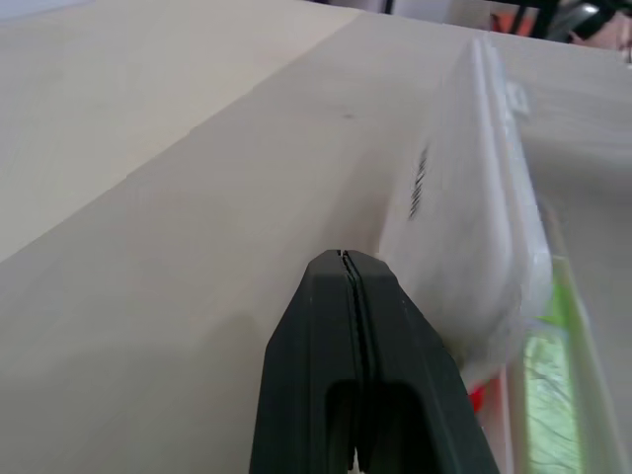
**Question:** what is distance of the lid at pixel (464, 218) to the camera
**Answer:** 0.096 meters

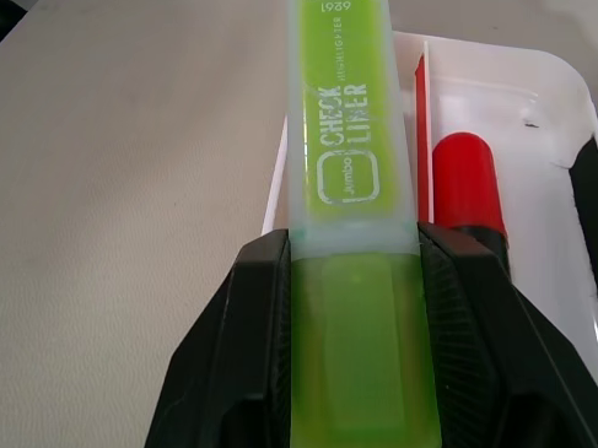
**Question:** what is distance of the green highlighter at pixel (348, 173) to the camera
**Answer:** 0.095 meters

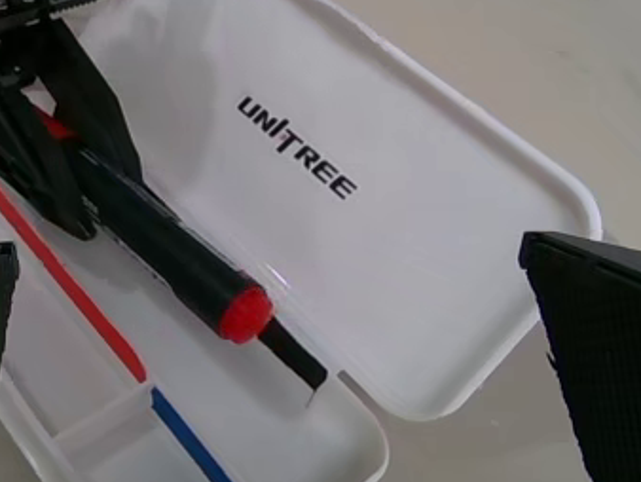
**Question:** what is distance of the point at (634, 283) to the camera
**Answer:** 0.082 meters

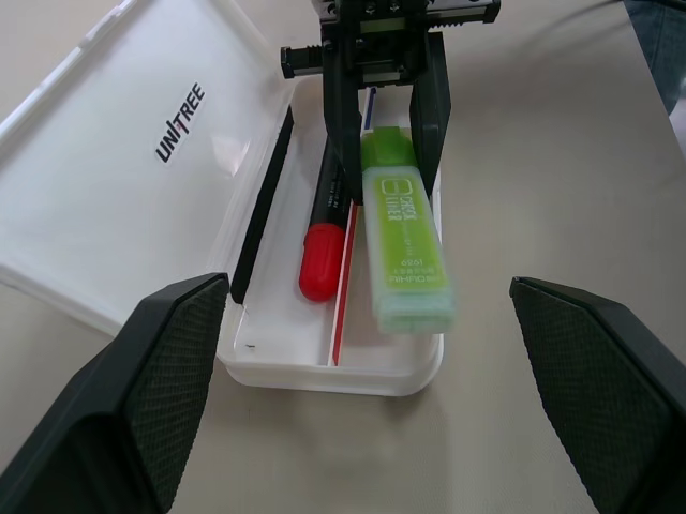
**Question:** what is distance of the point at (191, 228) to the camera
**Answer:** 0.183 meters

